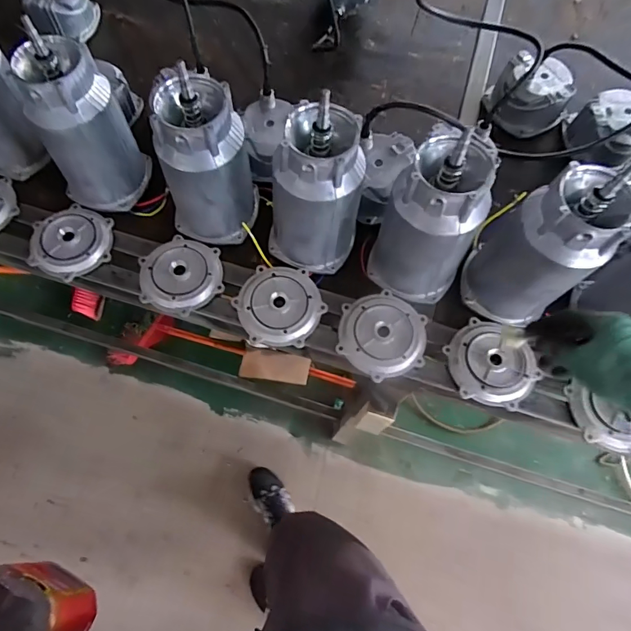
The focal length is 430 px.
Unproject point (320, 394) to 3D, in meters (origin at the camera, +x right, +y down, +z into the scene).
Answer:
(0.015, 0.260, 1.384)

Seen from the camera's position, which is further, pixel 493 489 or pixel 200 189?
pixel 493 489

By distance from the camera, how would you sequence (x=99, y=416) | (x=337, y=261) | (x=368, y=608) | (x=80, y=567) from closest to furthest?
(x=368, y=608) < (x=337, y=261) < (x=80, y=567) < (x=99, y=416)

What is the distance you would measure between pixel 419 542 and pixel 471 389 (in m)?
0.926

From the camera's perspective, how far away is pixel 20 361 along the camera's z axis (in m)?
1.438

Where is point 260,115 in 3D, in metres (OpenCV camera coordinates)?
(-0.094, -0.333, 0.745)

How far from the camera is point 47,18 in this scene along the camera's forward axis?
825 mm

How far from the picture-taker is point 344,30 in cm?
93.6

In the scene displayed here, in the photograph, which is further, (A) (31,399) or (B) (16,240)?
(A) (31,399)

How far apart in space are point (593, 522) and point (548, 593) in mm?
274

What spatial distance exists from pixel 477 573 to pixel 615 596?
34.9 cm

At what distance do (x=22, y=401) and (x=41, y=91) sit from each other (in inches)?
49.15

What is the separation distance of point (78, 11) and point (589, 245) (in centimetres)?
97.5

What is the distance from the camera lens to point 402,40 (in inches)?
36.28

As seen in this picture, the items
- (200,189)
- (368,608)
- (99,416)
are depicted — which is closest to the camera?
(368,608)

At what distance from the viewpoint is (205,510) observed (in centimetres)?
128.0

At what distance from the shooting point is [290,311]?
0.646 metres

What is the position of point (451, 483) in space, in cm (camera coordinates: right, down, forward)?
(42.9, 53.3, 135.7)

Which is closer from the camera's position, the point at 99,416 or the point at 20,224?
the point at 20,224

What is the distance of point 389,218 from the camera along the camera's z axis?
0.627m

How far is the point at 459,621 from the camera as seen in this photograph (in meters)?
1.262

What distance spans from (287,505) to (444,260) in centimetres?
89.7

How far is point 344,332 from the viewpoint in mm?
646
